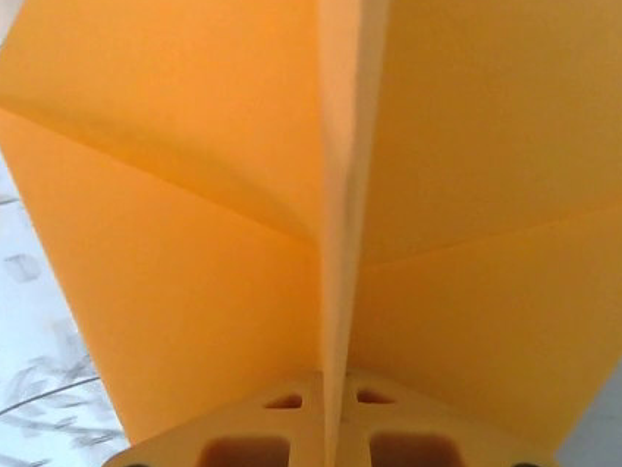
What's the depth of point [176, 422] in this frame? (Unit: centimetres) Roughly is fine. 9
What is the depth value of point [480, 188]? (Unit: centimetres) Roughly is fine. 7
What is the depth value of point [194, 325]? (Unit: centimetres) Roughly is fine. 9
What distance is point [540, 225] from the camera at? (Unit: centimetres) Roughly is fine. 7
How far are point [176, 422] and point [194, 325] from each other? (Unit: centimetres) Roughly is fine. 2
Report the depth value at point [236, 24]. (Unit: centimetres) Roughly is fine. 7
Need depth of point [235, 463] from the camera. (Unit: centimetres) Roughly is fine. 7
